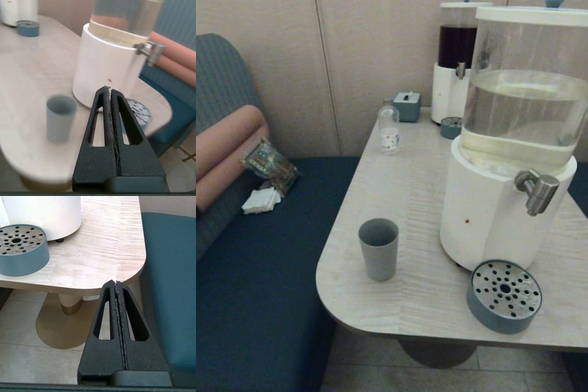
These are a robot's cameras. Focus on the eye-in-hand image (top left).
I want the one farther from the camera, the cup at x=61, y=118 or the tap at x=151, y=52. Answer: The tap
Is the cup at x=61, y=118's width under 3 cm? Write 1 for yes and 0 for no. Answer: 0
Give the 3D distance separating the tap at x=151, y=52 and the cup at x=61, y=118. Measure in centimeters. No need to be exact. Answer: 30 cm
